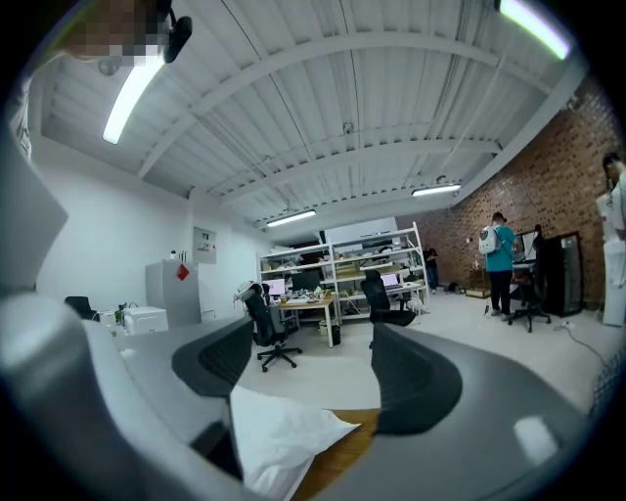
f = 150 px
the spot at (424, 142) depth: 1.85 m.
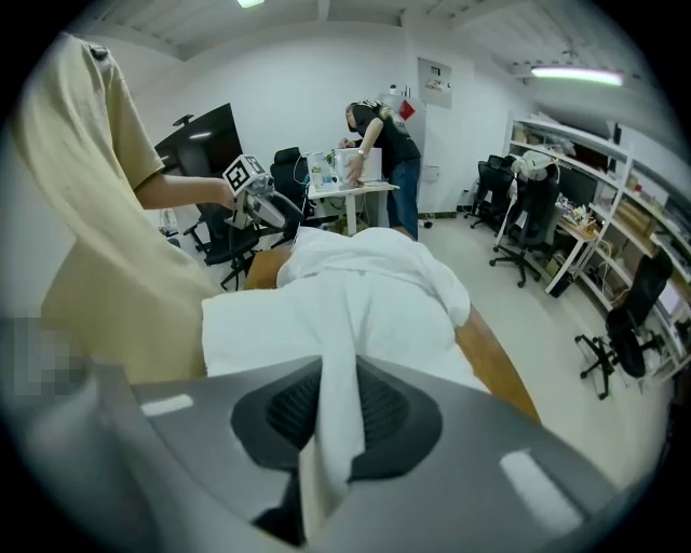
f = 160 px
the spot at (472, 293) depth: 0.99 m.
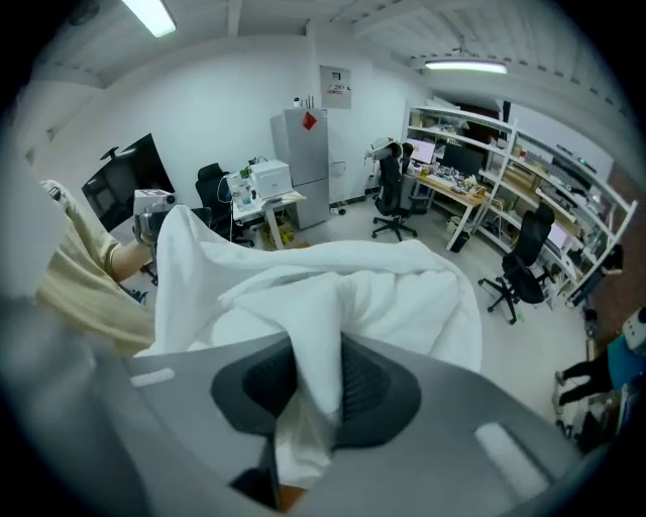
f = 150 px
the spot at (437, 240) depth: 1.39 m.
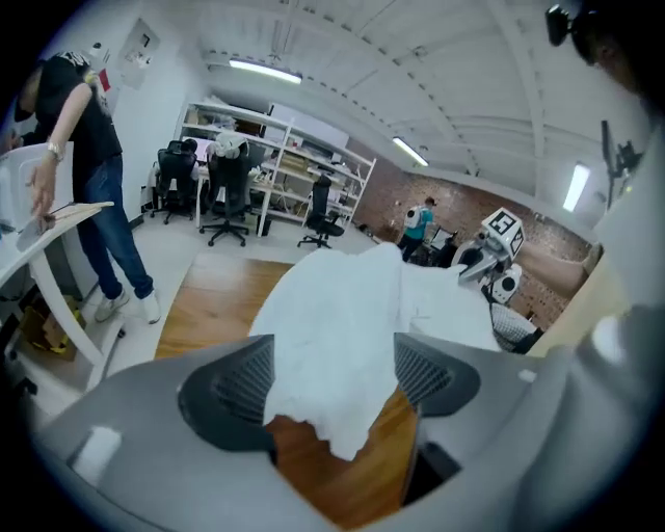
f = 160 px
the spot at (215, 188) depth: 1.12 m.
